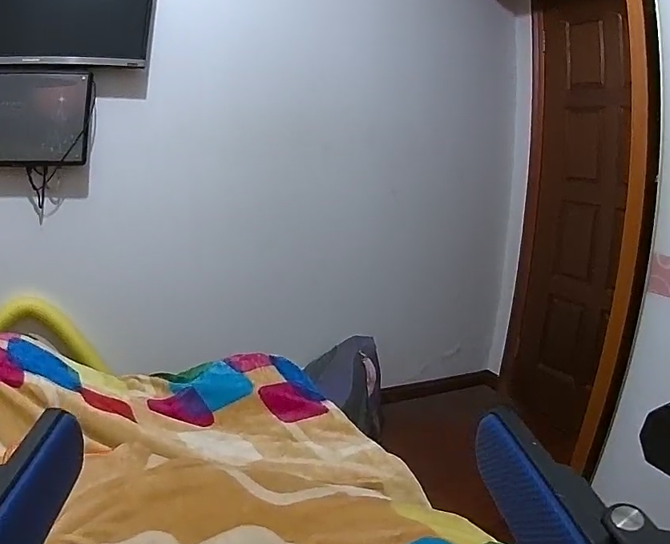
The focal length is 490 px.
(1) Determine whether the spot at pixel (523, 356) is positioned farther from the camera than the spot at pixel (340, 155).
Solution: Yes
(2) How much more depth does the spot at pixel (583, 272) have than the spot at pixel (324, 537), in feet? Use a full sentence.
Solution: The spot at pixel (583, 272) is farther from the camera than the spot at pixel (324, 537) by 4.8 ft.
(3) What's the z-distance of the spot at pixel (232, 197) from the camera, in feet? Use a full sentence.
Solution: From the look of it, the spot at pixel (232, 197) is 5.4 ft from the camera.
(4) If I'm looking through this camera, how far away is the spot at pixel (564, 261), in feet? Use a full sentence.
Solution: Looking through the camera, the spot at pixel (564, 261) is about 6.7 ft away.
(5) How long would a straight line from the spot at pixel (324, 537) to the spot at pixel (232, 197) be, in feet? Use a full sentence.
Solution: The distance separating the spot at pixel (324, 537) and the spot at pixel (232, 197) is roughly 4.4 ft.
(6) Taking depth into account, what's the distance between the spot at pixel (523, 356) and the spot at pixel (240, 137), in feet? Use a full sentence.
Solution: The spot at pixel (523, 356) and the spot at pixel (240, 137) sit about 5.3 ft from each other.
(7) How far does the camera sit from the spot at pixel (240, 137), in feet? Use a full sentence.
Solution: The spot at pixel (240, 137) sits 5.3 ft from the camera.
